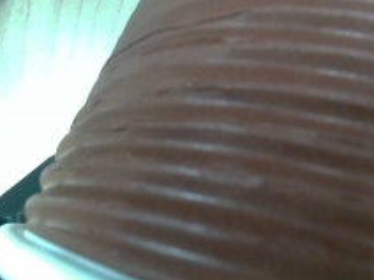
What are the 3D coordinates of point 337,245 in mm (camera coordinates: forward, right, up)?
(43, 18, -13)

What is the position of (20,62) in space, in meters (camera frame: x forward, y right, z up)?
(0.167, -0.066, 0.031)

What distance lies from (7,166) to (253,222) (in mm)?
138

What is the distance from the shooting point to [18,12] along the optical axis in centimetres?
17.0

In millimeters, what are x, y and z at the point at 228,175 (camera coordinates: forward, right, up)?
(49, 6, -5)

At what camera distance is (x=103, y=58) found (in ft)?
0.55

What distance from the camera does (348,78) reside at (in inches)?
1.94

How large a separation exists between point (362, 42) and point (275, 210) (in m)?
0.03

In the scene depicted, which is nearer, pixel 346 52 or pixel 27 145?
pixel 346 52

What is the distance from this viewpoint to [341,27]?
0.05m

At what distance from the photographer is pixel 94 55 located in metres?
0.17

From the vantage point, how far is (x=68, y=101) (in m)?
0.16

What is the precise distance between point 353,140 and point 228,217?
0.02m

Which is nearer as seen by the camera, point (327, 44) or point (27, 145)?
point (327, 44)

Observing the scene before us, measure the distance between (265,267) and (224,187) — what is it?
0.01m

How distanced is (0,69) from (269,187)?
0.491 feet

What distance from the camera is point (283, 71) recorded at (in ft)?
0.17

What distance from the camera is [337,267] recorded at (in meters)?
0.04

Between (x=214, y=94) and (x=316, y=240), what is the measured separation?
0.96 inches

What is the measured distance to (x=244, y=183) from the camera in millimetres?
48
